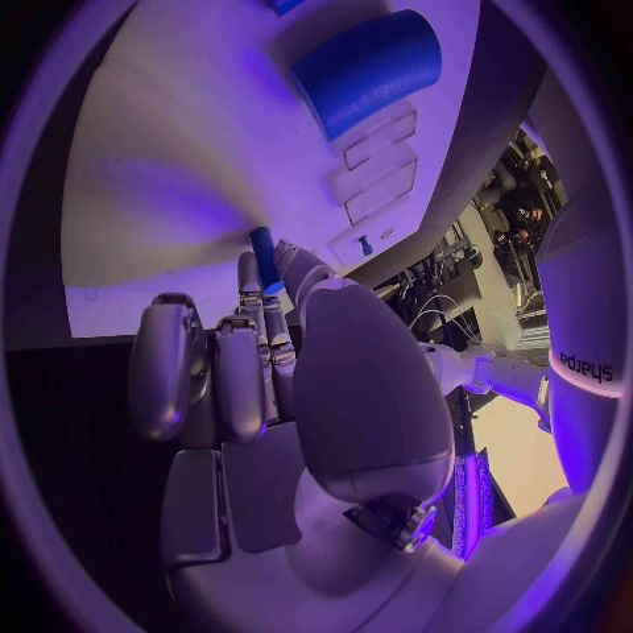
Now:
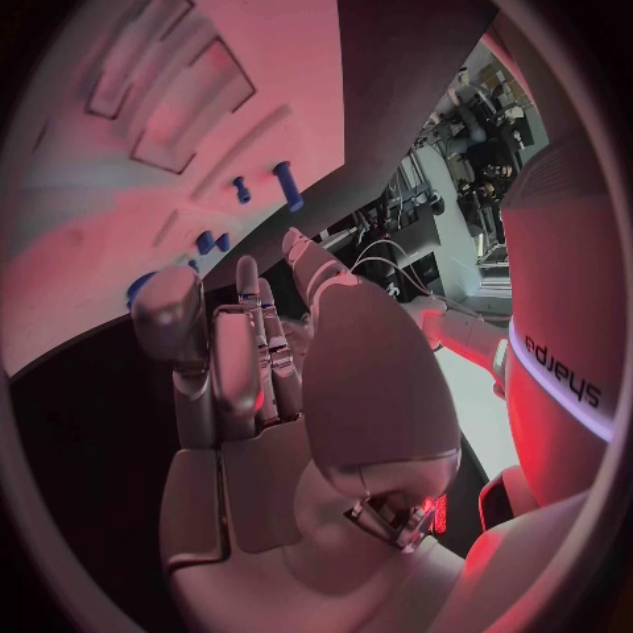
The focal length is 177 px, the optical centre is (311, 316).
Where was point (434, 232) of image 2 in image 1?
[475, 286]
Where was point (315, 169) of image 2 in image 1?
[401, 233]
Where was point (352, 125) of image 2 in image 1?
[432, 202]
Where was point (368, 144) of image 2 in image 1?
[436, 214]
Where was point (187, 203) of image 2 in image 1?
[325, 243]
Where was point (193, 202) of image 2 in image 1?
[328, 243]
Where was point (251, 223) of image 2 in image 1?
[344, 271]
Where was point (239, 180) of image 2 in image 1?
[364, 235]
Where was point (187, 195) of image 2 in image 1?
[329, 237]
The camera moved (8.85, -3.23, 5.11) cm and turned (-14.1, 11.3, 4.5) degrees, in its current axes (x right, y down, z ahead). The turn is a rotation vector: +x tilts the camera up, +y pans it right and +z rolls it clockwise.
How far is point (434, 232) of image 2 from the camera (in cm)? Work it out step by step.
In image 1: (475, 286)
Lens distortion: too large to triangulate
Depth by eye ≈ 126.9 cm
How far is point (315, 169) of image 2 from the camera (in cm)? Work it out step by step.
In image 1: (401, 233)
Lens distortion: too large to triangulate
Depth by eye ≈ 21.9 cm
